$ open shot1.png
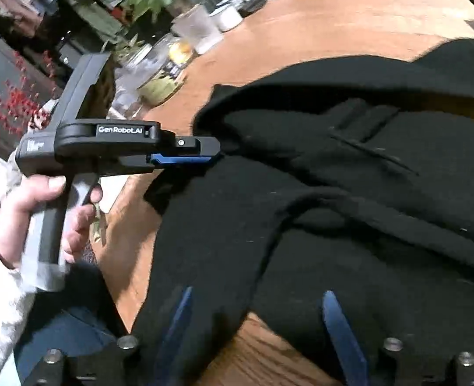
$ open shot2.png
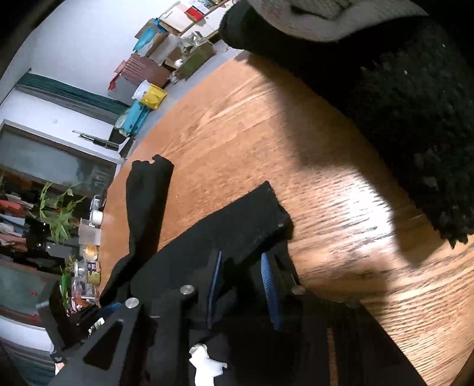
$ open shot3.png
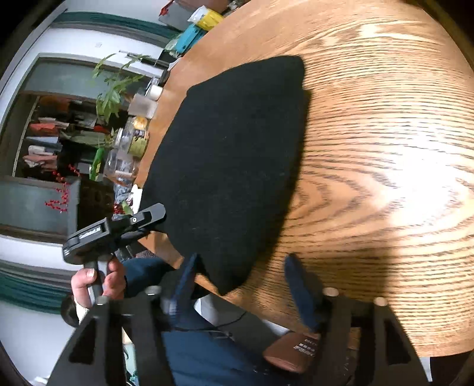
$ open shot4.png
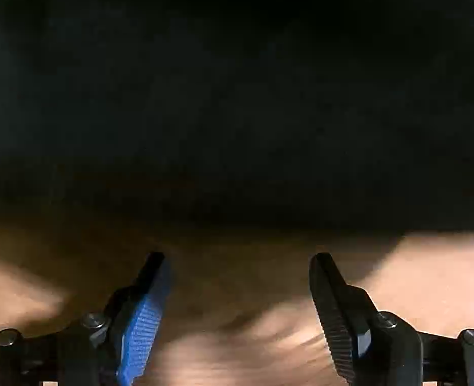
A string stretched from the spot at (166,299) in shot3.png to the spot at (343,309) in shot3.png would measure 3.0 in.
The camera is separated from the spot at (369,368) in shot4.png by 2.7 in.
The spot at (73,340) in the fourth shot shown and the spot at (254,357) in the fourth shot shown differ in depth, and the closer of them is the spot at (73,340) in the fourth shot shown.
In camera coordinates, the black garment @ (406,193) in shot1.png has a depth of 6.3 in.
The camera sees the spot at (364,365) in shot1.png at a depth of 2.6 in.
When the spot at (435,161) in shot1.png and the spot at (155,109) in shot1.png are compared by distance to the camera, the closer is the spot at (435,161) in shot1.png.
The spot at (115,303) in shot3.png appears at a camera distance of 2.6 in.
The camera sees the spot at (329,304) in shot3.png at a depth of 2.5 in.
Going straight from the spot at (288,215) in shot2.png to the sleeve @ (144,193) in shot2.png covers 9.1 in.
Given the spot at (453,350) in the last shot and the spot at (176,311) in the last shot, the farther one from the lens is the spot at (176,311) in the last shot.
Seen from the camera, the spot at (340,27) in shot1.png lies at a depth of 13.8 in.
